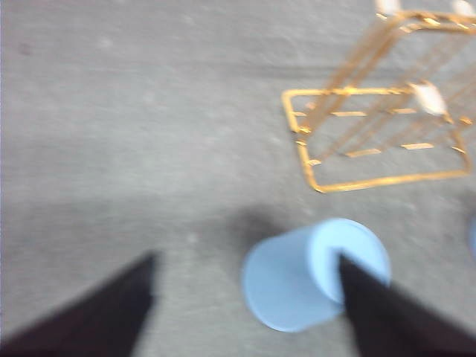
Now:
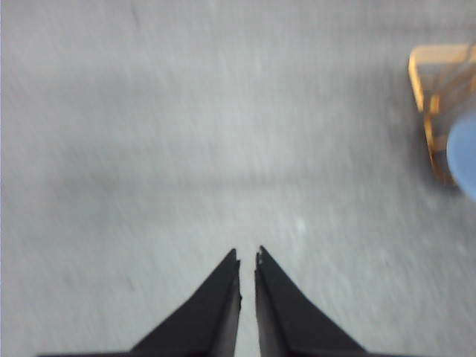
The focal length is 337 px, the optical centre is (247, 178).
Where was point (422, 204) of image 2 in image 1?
[301, 211]
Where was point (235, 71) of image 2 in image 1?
[130, 101]
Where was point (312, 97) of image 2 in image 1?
[202, 125]
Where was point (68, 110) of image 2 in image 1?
out of view
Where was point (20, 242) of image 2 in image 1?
out of view
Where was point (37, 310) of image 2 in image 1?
out of view
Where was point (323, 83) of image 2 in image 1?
[212, 113]
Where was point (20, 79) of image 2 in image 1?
out of view
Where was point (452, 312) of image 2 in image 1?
hidden
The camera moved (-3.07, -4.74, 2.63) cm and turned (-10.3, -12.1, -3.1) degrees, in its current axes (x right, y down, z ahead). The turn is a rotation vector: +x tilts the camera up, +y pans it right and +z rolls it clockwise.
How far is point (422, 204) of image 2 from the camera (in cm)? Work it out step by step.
Same point in image 1: (301, 211)
Lens distortion: small
Without the rotation = (301, 211) rotated by (10.3, 12.1, 3.1) degrees = (377, 155)
Disparity in y = 155 - 204 = -49 px
Pixels from centre = 155 - 178 = -23 px
Depth = (focal length × move down - pixels from centre × move ahead) / disparity = (337 × (-4.74) - (-23) × 2.63) / (-49) = (-1597.38 - (-60.49)) / (-49) = -1536.89 / (-49) = 31.4 cm
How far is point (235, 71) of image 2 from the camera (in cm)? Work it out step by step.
Same point in image 1: (130, 101)
Lens distortion: small
Without the rotation = (130, 101) rotated by (10.3, 12.1, 3.1) degrees = (207, 35)
Disparity in y = 35 - 71 = -36 px
Pixels from centre = 35 - 178 = -143 px
Depth = (focal length × move down - pixels from centre × move ahead) / disparity = (337 × (-4.74) - (-143) × 2.63) / (-36) = (-1597.38 - (-376.09)) / (-36) = -1221.29 / (-36) = 33.9 cm
